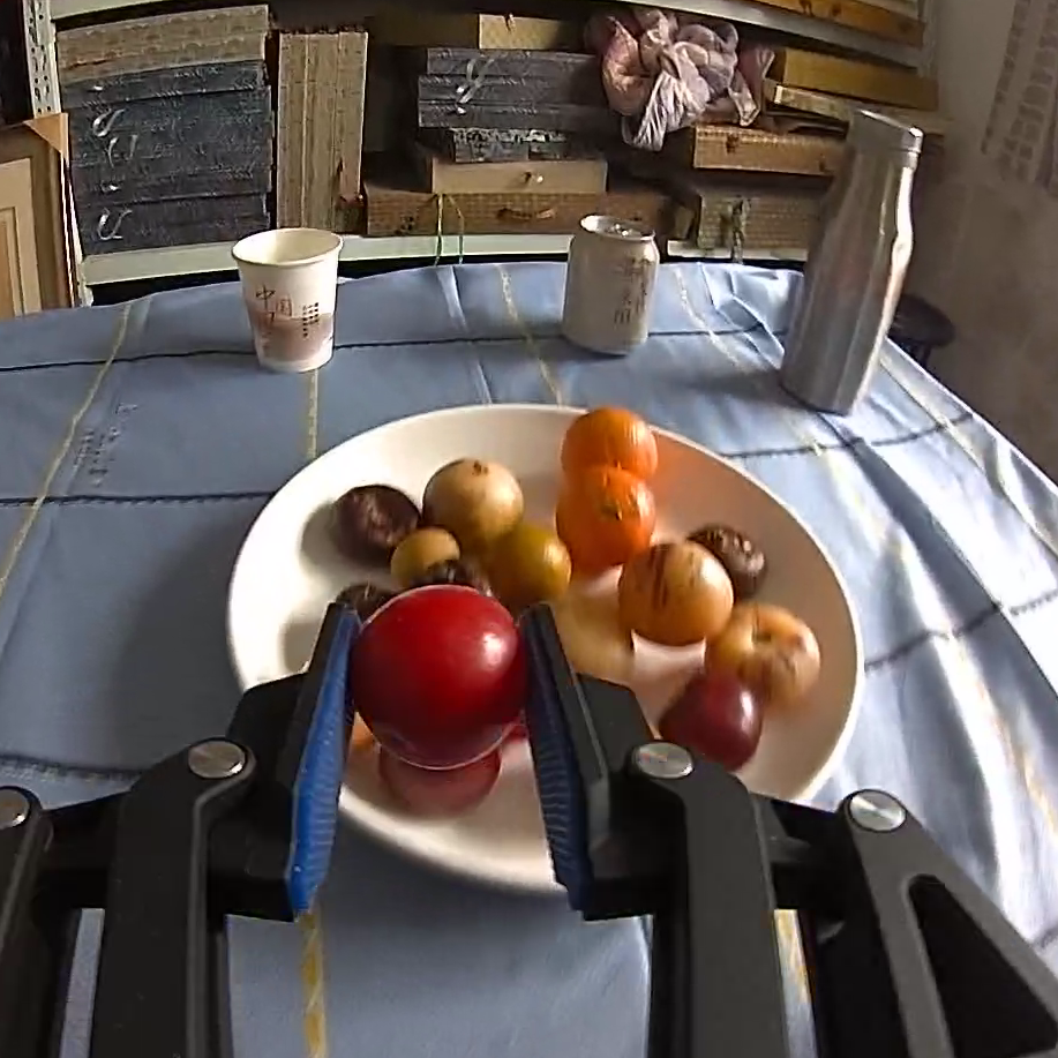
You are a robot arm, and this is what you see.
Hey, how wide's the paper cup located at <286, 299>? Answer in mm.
~63 mm.

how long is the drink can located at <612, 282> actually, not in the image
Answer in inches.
~3.9 in.

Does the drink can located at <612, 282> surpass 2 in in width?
Yes.

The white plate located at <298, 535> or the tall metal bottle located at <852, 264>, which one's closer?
The white plate.

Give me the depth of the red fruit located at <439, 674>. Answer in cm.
~10.5 cm.

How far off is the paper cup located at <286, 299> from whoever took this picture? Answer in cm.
~44.3 cm.

